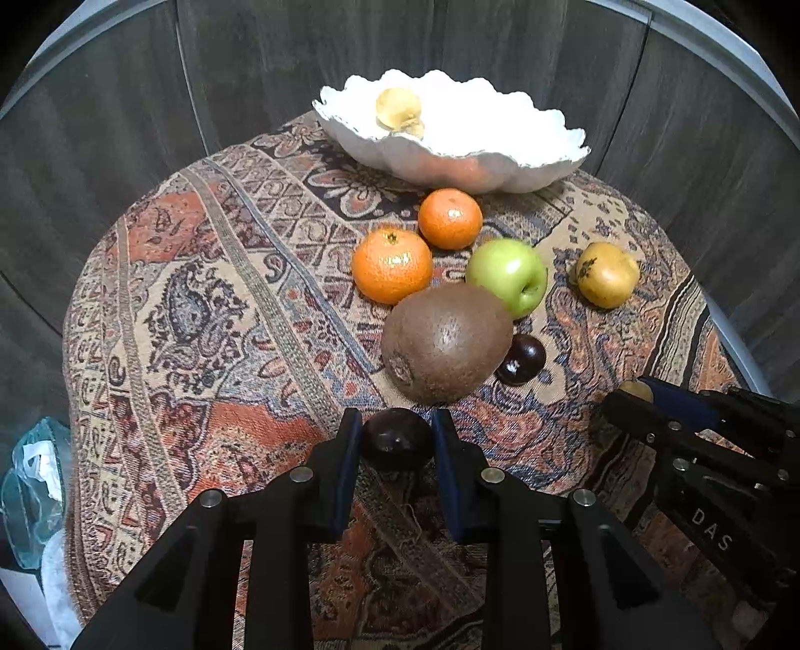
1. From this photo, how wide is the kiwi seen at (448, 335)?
approximately 2.5 inches
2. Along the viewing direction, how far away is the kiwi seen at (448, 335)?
approximately 4.9 inches
